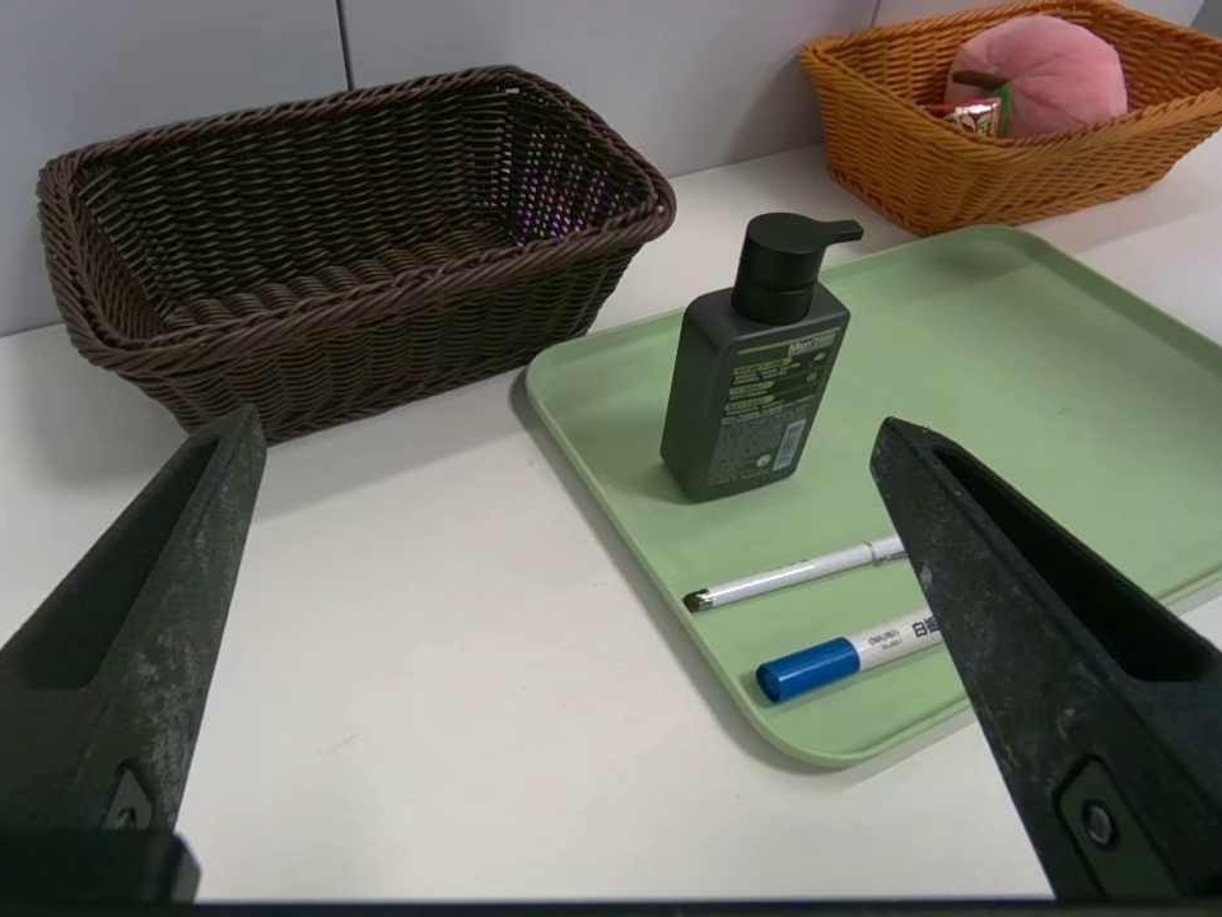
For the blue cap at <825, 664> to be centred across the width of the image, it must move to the left.
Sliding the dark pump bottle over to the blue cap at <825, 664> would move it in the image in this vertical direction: down.
